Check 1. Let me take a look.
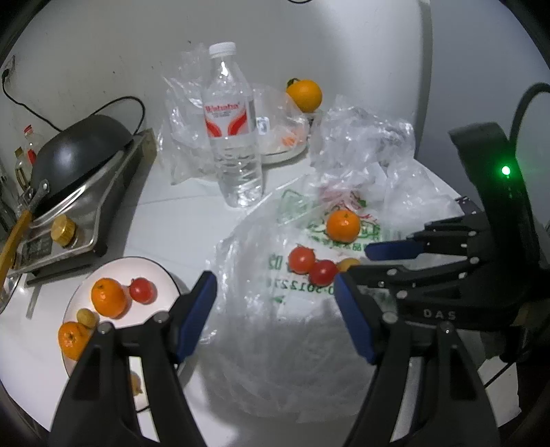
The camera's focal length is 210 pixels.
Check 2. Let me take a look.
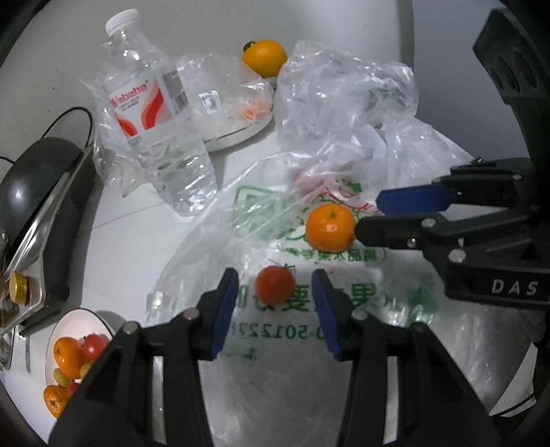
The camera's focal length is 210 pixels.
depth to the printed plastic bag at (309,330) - 13.3cm
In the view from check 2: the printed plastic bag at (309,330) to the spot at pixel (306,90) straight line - 18.8cm
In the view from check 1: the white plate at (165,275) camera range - 18.7cm
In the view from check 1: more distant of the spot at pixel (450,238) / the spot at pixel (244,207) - The spot at pixel (244,207)
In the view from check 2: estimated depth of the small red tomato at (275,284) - 13.7cm
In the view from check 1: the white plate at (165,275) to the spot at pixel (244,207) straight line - 15.7cm
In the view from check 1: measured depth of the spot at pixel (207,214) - 30.2cm
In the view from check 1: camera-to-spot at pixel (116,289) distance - 16.6cm
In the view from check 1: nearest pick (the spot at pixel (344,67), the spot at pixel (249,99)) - The spot at pixel (249,99)
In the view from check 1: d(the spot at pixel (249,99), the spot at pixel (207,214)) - 17.2cm
